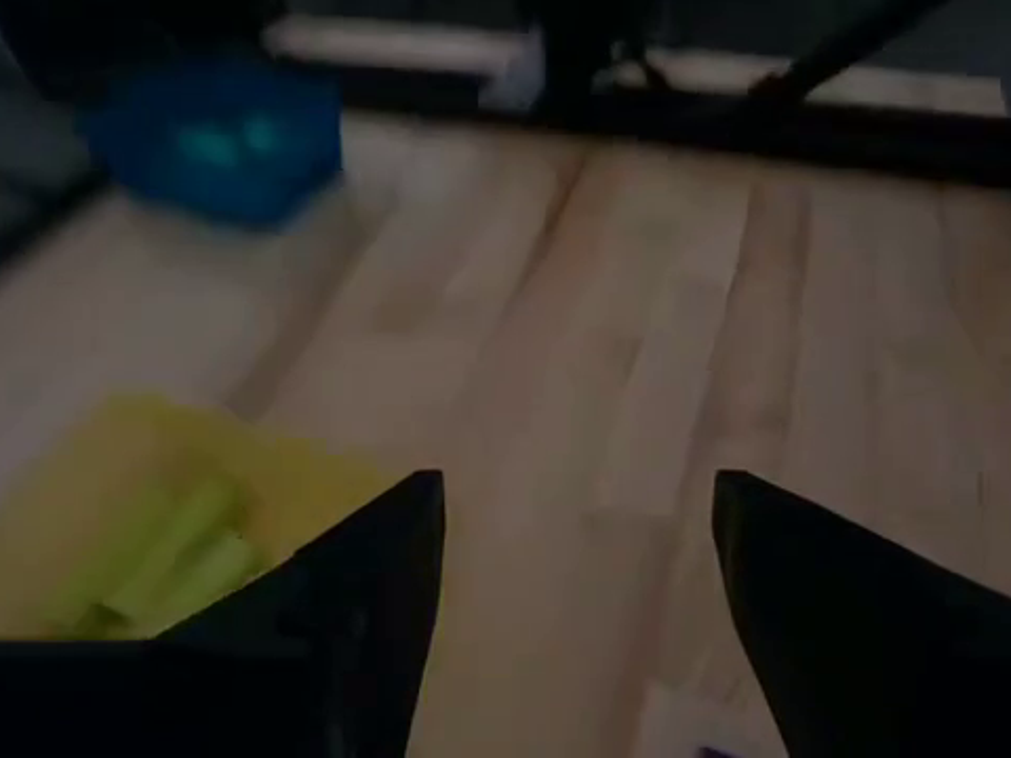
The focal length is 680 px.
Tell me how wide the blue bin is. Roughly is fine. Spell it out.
one hundred ninety-seven millimetres
